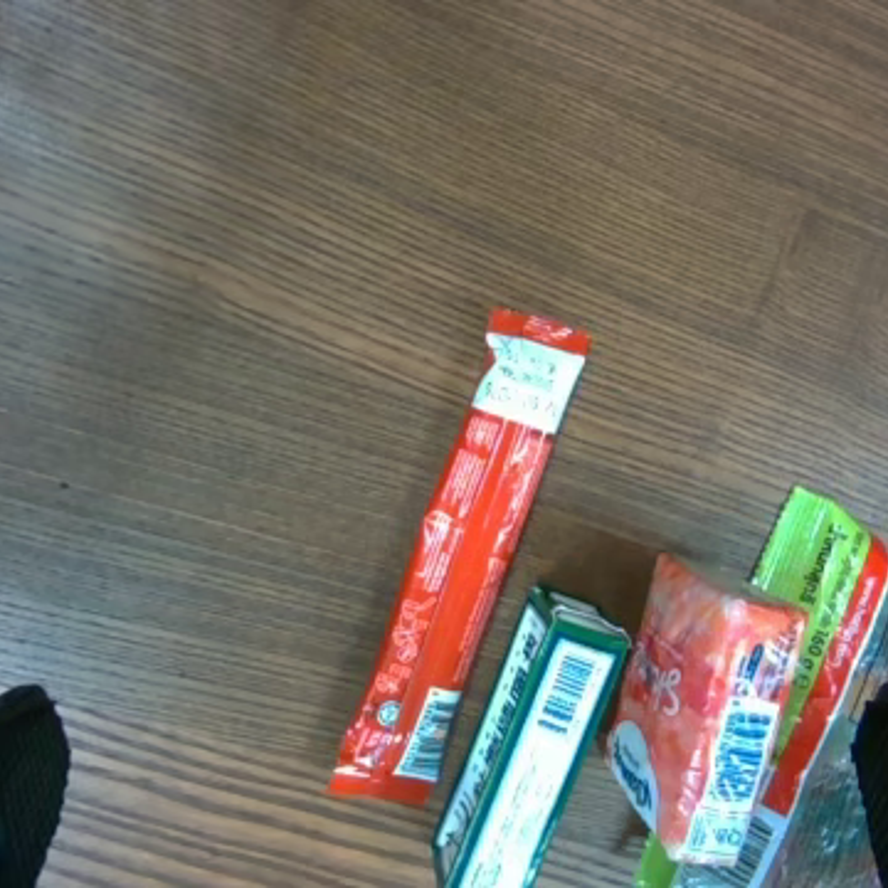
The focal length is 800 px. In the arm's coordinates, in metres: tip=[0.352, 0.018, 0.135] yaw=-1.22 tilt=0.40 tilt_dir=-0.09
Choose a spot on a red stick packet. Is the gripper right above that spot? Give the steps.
Red stick packet: at (472, 526)
Where the gripper would land: (375, 510)
Gap right in the picture ~ 0.028 m
Gap up in the picture ~ -0.005 m
Picture right, in the arm's axes = (cos(yaw), sin(yaw)) = (cos(-1.22), sin(-1.22)) = (0.344, -0.939)
Picture up, in the arm's axes = (-sin(yaw), cos(yaw)) = (0.939, 0.344)
Move = gap right * picture right + gap up * picture up = 0.028 * (0.344, -0.939) + (-0.005) * (0.939, 0.344) = (0.005, -0.028) m
New position = tip + move = (0.352, 0.018) + (0.005, -0.028) = (0.357, -0.010) m
Distance to move = sqrt(0.005**2 + (-0.028)**2) = 0.028 m
Lined up (within 0.02 m)? 0.028 >= 0.02, so no
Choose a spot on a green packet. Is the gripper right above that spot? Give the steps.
Green packet: at (558, 674)
Where the gripper would land: (375, 510)
Gap right in the picture ~ 0.048 m
Gap up in the picture ~ -0.042 m
Picture right, in the arm's axes = (cos(yaw), sin(yaw)) = (cos(-1.22), sin(-1.22)) = (0.344, -0.939)
Picture up, in the arm's axes = (-sin(yaw), cos(yaw)) = (0.939, 0.344)
Move = gap right * picture right + gap up * picture up = 0.048 * (0.344, -0.939) + (-0.042) * (0.939, 0.344) = (-0.023, -0.060) m
New position = tip + move = (0.352, 0.018) + (-0.023, -0.060) = (0.329, -0.042) m
Distance to move = sqrt((-0.023)**2 + (-0.060)**2) = 0.064 m
Lined up (within 0.02 m)? 0.064 >= 0.02, so no
